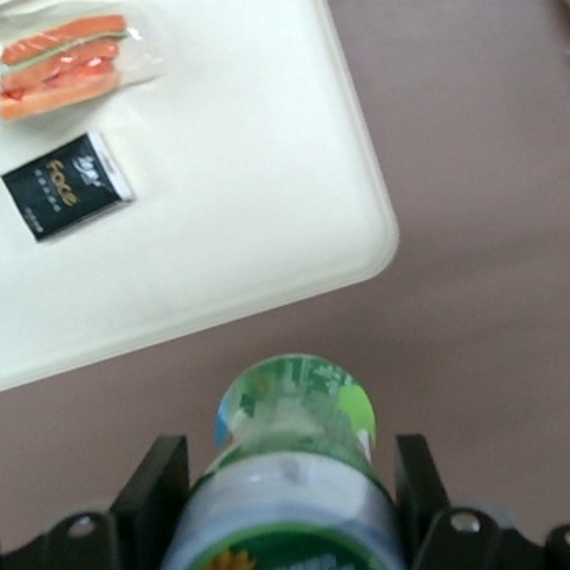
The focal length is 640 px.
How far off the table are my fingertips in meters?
0.316 m.

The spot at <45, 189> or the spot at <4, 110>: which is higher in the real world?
The spot at <4, 110>.

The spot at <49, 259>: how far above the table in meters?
0.000 m.

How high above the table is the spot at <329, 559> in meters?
0.349 m.

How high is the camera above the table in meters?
0.458 m.

